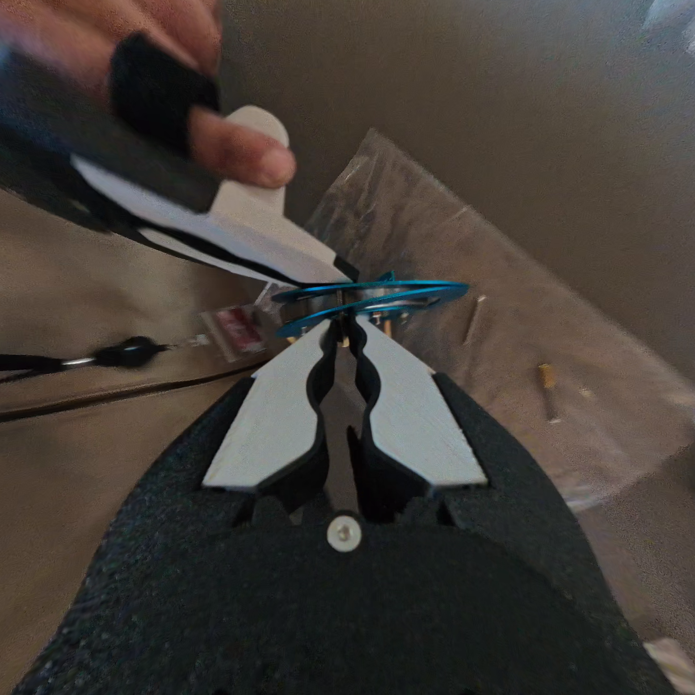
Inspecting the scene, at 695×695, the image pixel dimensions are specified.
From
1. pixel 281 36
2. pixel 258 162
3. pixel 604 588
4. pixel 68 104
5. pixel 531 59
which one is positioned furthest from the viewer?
pixel 281 36

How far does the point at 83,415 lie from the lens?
0.220 meters

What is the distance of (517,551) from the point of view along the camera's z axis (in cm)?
5.2

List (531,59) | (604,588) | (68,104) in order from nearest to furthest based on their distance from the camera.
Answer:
(604,588) → (68,104) → (531,59)

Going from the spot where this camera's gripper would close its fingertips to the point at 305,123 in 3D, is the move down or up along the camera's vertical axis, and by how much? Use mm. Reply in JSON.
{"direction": "up", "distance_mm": 176}

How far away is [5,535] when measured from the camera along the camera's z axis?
17.0 cm

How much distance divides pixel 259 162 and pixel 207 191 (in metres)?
0.024

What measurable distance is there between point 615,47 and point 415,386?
264mm

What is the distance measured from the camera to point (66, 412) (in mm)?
212

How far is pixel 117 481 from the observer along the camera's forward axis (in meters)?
0.219

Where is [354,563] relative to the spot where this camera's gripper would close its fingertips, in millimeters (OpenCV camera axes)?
(2, 51, -104)

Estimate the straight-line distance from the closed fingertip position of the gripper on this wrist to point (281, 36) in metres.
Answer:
0.272

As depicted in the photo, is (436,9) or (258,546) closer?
(258,546)

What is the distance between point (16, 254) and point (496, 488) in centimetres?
33.6

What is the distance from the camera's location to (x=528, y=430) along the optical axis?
0.720 feet

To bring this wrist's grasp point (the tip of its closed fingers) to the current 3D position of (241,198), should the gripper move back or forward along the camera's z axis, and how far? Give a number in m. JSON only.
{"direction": "back", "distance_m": 0.050}

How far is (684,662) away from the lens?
0.200 m

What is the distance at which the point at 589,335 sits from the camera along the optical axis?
7.91 inches

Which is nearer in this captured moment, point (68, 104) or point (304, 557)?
point (304, 557)

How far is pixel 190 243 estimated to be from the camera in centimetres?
13.2

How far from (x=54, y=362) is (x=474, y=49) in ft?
1.220

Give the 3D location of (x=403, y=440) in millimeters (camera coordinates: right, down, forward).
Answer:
(14, 23, 73)

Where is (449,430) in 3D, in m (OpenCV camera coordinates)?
(0.026, 0.022, 0.076)

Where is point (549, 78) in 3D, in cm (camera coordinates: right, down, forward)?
(13.4, -18.0, 19.4)

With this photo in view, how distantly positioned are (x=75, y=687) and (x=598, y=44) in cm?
33.8

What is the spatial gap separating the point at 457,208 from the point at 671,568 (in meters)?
0.291

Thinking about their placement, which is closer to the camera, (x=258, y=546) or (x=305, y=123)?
(x=258, y=546)
